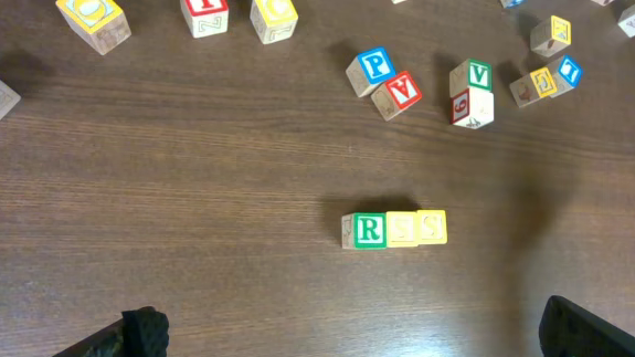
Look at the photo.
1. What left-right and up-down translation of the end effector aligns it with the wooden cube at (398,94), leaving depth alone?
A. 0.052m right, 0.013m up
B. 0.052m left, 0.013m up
A.
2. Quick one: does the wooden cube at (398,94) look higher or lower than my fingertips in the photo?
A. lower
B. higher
B.
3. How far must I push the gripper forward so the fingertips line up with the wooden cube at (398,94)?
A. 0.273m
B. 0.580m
A.
